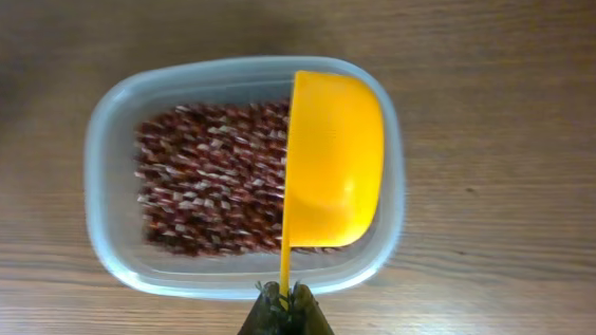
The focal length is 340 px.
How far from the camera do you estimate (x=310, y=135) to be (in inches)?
3.92

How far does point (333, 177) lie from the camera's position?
100 millimetres

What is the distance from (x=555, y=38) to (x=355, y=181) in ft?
0.750

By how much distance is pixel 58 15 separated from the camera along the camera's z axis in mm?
267

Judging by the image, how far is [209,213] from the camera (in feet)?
0.683

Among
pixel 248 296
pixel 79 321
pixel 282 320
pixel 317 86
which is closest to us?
pixel 282 320

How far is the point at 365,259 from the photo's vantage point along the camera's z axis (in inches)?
6.56

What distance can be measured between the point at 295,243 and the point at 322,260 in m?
0.101

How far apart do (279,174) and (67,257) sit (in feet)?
0.593

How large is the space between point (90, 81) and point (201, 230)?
0.155 meters

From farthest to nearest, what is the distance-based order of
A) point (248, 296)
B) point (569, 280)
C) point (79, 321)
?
point (79, 321)
point (569, 280)
point (248, 296)

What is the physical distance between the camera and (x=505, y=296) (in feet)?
0.749

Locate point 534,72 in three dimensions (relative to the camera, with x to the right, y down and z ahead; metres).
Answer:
(0.161, -0.065, 0.237)

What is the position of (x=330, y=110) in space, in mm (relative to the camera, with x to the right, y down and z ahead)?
(10, -17, 103)

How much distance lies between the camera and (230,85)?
0.184 m

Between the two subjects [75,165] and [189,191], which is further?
[75,165]

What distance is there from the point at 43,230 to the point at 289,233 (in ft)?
0.821

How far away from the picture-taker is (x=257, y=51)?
0.827 ft

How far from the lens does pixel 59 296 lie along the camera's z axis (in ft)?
0.823

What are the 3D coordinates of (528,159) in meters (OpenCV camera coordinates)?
(0.156, -0.006, 0.233)

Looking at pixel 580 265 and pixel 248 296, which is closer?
pixel 248 296

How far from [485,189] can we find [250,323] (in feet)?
0.704

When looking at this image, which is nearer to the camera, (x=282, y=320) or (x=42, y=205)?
(x=282, y=320)
